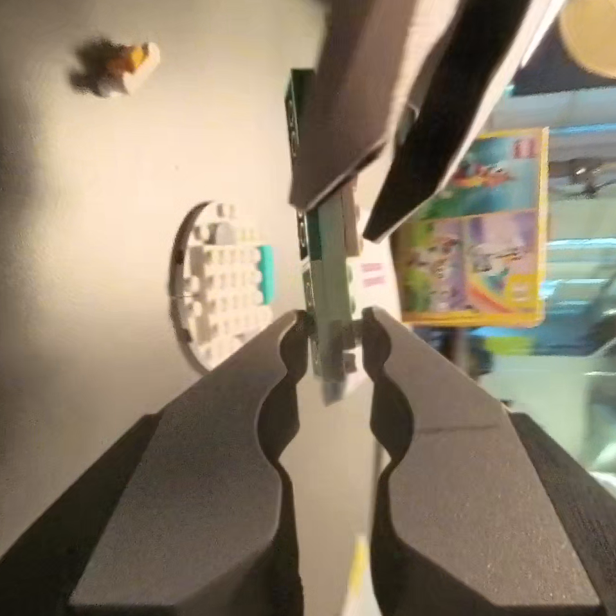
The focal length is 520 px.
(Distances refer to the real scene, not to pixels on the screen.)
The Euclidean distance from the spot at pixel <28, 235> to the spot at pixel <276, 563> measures 8.9 cm.
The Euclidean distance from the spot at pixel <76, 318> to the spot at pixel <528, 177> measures 48.6 cm.
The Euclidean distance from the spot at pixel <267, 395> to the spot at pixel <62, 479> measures 5.9 cm.
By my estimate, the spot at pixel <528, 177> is 51.1 cm from the camera.
